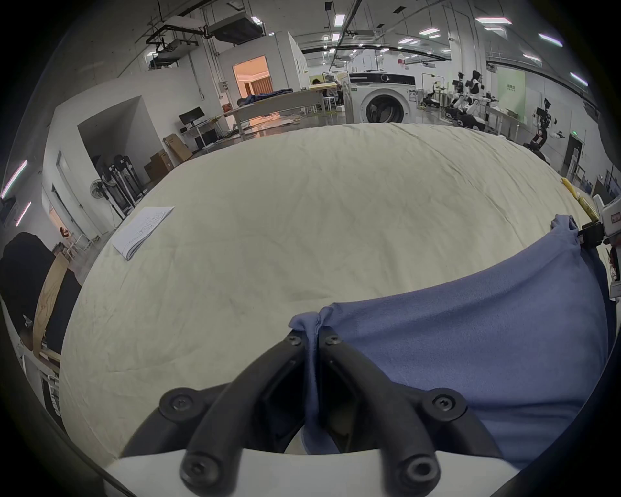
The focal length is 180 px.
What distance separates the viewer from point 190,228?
0.850 ft

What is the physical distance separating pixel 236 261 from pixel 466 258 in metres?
0.25

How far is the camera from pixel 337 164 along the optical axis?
323mm

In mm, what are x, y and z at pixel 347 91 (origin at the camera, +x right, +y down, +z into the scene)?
(298, -1306, 1128)

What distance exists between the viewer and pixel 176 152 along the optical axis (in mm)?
3392

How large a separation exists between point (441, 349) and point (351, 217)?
0.17 metres

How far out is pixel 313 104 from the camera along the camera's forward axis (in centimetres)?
113.8

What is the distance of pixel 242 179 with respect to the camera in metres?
0.35

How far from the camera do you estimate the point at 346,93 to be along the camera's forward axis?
1.17m

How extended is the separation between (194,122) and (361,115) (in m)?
5.01

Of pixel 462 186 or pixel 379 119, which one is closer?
pixel 462 186

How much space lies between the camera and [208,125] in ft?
13.35

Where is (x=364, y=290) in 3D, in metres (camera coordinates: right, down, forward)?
(0.046, 0.036, 0.151)

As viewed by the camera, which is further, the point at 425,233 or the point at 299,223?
the point at 299,223

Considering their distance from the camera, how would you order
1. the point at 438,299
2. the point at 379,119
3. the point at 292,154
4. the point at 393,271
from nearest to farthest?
the point at 438,299 → the point at 393,271 → the point at 292,154 → the point at 379,119

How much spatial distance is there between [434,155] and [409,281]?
1.134 ft

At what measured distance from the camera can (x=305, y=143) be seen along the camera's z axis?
45.1 cm

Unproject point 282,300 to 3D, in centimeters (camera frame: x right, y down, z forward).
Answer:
(-2.5, 4.5, 15.7)

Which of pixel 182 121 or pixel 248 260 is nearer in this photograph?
pixel 248 260

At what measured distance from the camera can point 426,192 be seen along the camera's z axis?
22.7 centimetres

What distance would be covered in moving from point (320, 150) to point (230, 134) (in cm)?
583.7

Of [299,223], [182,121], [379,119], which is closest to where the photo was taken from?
[299,223]

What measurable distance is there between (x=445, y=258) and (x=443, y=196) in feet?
0.40
